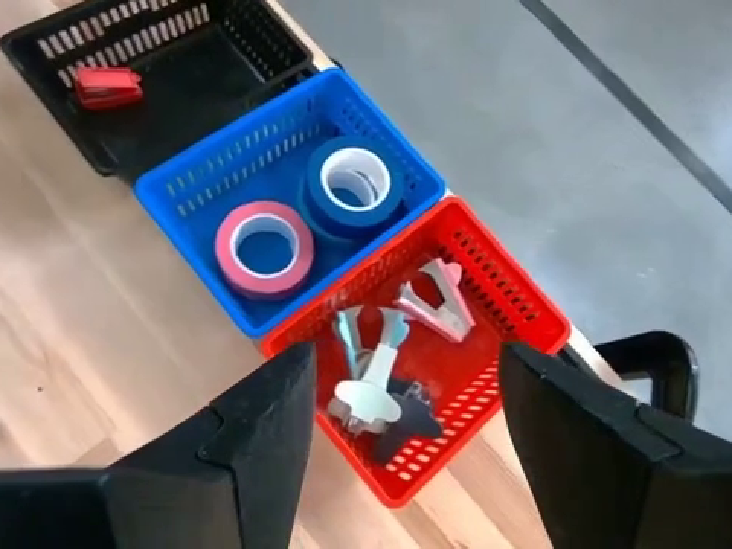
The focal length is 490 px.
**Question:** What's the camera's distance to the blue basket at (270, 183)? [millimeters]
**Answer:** 343 mm

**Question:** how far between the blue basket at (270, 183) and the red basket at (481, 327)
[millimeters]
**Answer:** 176 mm

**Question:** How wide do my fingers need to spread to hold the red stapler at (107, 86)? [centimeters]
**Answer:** 2.6 cm

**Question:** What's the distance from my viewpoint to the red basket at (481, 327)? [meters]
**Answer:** 0.340 m

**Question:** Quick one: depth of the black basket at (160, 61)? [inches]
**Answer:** 14.1 in

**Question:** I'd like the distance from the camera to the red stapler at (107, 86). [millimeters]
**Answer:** 323 mm

